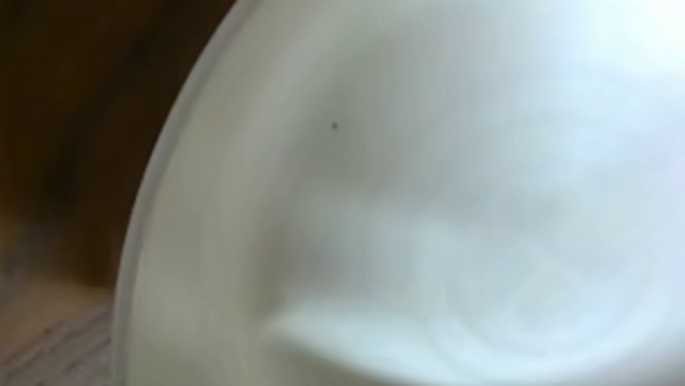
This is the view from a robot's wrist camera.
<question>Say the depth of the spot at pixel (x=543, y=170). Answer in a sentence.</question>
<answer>The camera is separated from the spot at pixel (x=543, y=170) by 4.3 inches.</answer>
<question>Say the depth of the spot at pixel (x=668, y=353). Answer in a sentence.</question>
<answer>The camera is separated from the spot at pixel (x=668, y=353) by 4.7 inches.</answer>
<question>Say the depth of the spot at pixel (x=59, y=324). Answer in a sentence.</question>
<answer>The camera is separated from the spot at pixel (x=59, y=324) by 4.4 inches.</answer>
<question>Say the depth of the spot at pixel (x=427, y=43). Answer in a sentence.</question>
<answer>The camera is separated from the spot at pixel (x=427, y=43) by 4.0 inches.</answer>
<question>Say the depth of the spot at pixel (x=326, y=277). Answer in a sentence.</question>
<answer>The camera is separated from the spot at pixel (x=326, y=277) by 4.2 inches.</answer>
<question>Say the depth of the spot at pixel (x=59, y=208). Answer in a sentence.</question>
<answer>The camera is separated from the spot at pixel (x=59, y=208) by 4.3 inches.</answer>
